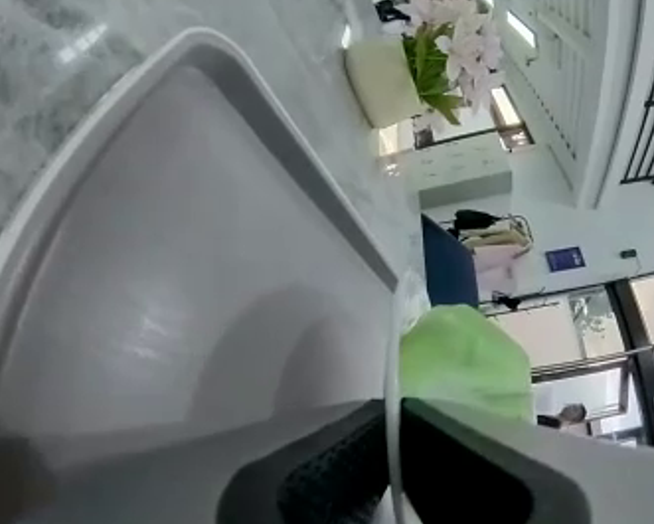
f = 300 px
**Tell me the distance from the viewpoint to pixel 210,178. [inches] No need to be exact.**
5 inches.

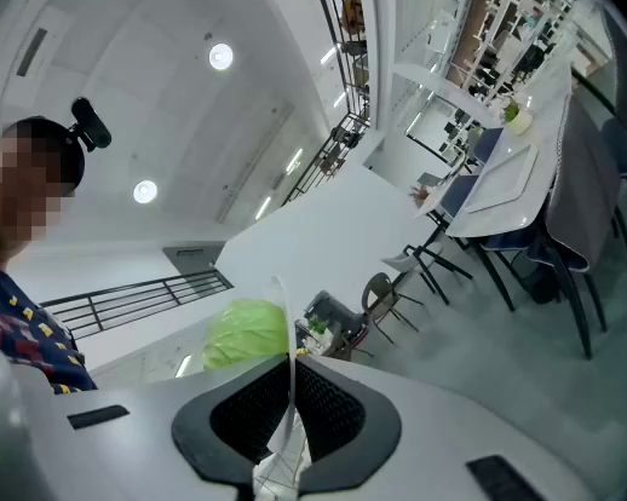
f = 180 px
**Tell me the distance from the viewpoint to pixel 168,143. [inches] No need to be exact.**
107 inches.

